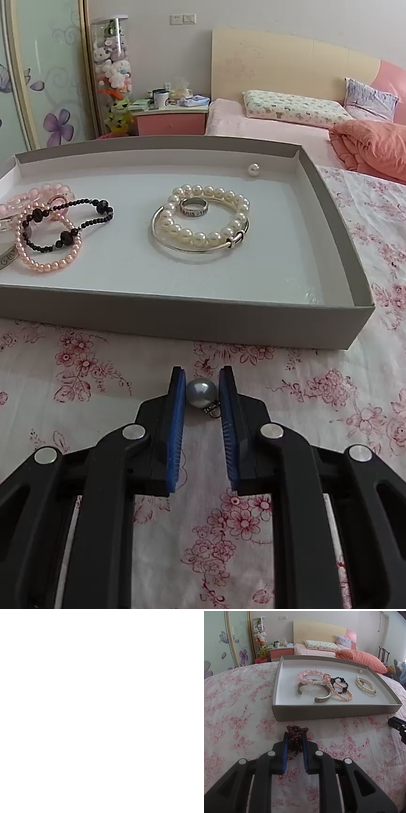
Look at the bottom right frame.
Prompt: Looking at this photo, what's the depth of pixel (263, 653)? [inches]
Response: ~59.8 inches

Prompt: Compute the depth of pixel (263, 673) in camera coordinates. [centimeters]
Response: ~23.7 centimeters

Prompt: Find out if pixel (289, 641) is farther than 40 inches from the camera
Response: yes

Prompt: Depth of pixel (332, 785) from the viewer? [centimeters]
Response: ~4.3 centimeters

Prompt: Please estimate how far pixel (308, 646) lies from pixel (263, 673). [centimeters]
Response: ~156.4 centimeters

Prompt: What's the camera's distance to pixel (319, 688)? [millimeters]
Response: ~201 millimeters

